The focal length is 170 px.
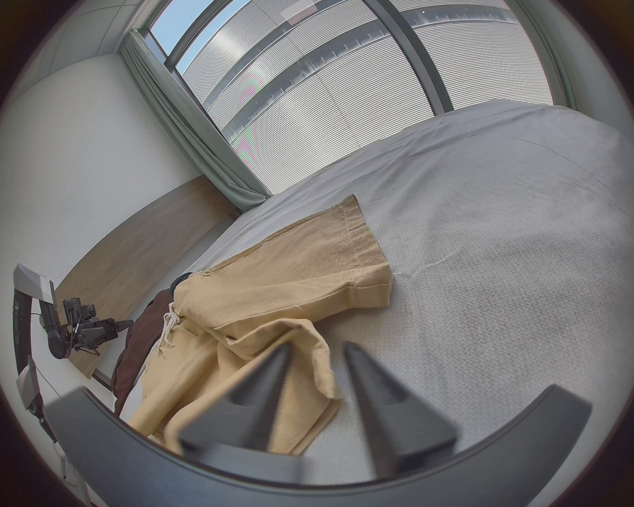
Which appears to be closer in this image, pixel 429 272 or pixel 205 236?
pixel 429 272

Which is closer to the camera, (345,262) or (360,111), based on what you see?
(345,262)

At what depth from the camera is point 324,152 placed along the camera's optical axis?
1028mm

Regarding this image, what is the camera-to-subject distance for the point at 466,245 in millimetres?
94

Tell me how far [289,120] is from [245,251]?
1021 millimetres

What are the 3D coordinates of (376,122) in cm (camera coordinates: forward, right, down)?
(84.9, 36.9, -80.5)

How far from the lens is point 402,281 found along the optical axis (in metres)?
0.109

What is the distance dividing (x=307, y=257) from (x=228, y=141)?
1.368 metres

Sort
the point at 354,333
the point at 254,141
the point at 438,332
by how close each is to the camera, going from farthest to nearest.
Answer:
the point at 254,141 → the point at 354,333 → the point at 438,332

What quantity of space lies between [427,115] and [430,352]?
4.190 feet

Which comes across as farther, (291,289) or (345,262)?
(345,262)

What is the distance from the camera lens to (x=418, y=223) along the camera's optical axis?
0.457ft

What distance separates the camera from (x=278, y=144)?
1035 mm

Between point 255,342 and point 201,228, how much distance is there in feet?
4.047

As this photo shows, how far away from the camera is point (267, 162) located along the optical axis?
112.4 centimetres

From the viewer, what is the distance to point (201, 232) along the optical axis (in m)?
1.022

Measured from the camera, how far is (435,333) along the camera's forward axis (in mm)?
72

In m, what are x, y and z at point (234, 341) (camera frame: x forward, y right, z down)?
(0.087, -0.047, 0.051)

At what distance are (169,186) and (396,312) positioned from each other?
1421mm

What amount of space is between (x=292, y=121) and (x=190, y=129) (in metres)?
0.739

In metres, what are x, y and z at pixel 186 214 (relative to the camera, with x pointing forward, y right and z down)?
(0.957, -0.868, -0.265)

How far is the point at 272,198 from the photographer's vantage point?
1.113m

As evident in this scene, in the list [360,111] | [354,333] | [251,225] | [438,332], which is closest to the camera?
[438,332]
